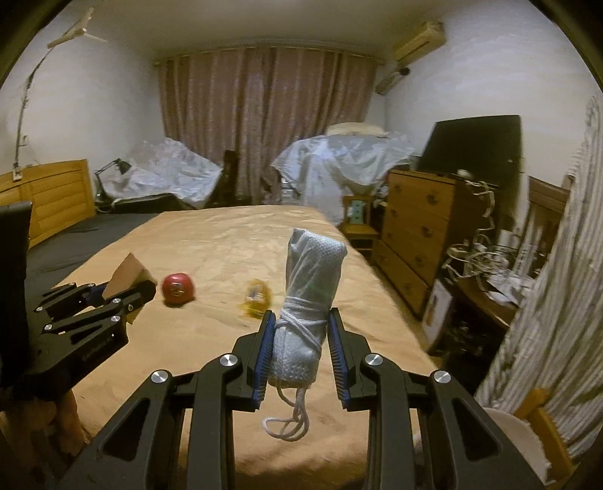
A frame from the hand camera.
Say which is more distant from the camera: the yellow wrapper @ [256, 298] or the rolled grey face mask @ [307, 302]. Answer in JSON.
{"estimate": "yellow wrapper"}

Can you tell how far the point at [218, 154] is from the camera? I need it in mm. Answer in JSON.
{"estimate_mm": 2432}

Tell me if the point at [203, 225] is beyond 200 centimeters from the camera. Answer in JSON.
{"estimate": false}

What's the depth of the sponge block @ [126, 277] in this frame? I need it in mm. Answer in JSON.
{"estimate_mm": 152}

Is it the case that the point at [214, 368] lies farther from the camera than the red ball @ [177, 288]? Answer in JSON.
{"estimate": false}

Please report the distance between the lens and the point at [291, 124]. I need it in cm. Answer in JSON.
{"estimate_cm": 239.6}

